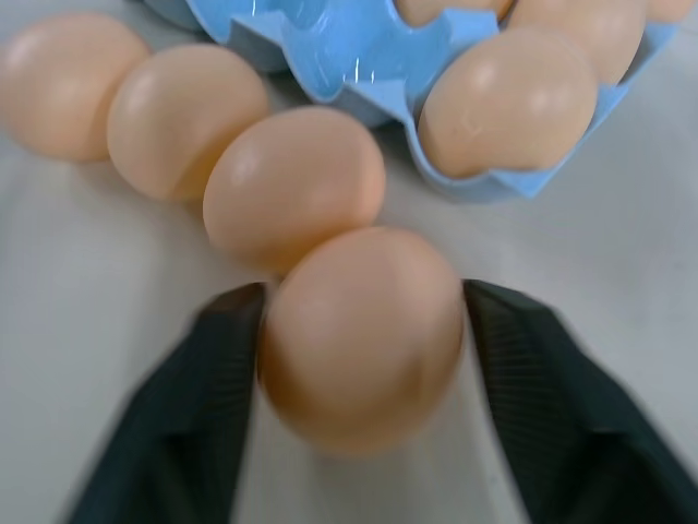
**Question:** Work out how far the point at column 130, row 116 is from the camera's viewpoint. Use inches.
**Answer:** 4.2 inches.

**Question:** How far is the point at column 118, row 86 to the point at column 295, row 67? Use inches.
**Answer:** 2.0 inches.

**Question:** Tell me the distance from the viewpoint to the point at column 118, row 86. Use inches.
**Answer:** 4.7 inches.

**Question:** closer to camera: the point at column 64, row 52 or the point at column 520, row 310?
**Answer:** The point at column 520, row 310.

**Question:** Estimate the camera's range to the point at column 260, row 229. Use inches.
**Answer:** 3.8 inches.

